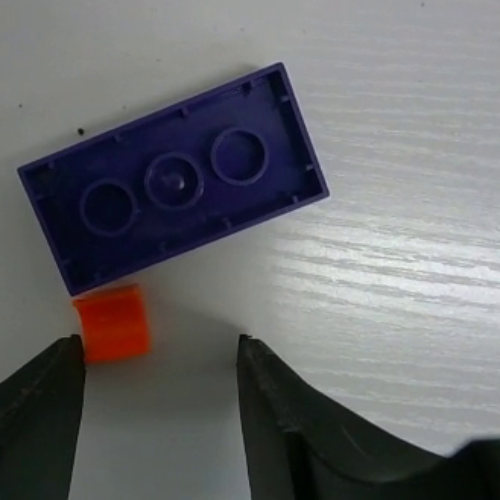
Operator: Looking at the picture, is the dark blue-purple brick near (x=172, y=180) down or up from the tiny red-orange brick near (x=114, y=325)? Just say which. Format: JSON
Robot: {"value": "up"}
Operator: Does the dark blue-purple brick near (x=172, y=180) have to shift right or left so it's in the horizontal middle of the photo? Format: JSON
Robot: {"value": "right"}
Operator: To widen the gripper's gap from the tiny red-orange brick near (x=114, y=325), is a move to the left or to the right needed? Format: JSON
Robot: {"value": "right"}
